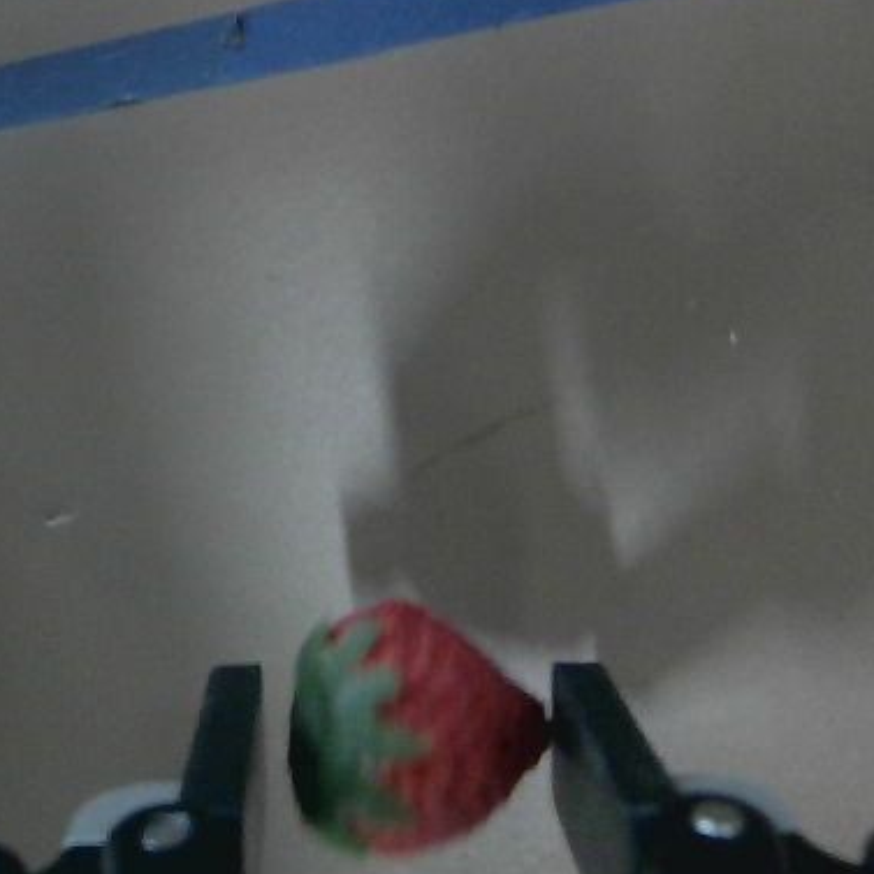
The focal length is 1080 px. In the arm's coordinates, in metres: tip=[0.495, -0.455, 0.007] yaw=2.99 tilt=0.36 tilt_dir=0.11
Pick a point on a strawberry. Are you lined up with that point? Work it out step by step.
Strawberry: at (416, 738)
Where the gripper would land: (404, 729)
Error right in the image ≈ 0.008 m
Error up in the image ≈ 0.011 m
Image right, in the arm's axes = (cos(yaw), sin(yaw)) = (cos(2.99), sin(2.99)) = (-0.989, 0.151)
Image up, in the arm's axes = (-sin(yaw), cos(yaw)) = (-0.151, -0.989)
Move = error right × image right + error up × image up = 0.008 × (-0.989, 0.151) + 0.011 × (-0.151, -0.989) = (-0.010, -0.010) m
Goal = tip + move = (0.495, -0.455) + (-0.010, -0.010) = (0.485, -0.465) m
Distance to move = √((-0.010)² + (-0.010)²) = 0.014 m
Lined up (within 0.02 m)? 0.014 < 0.02, so yes
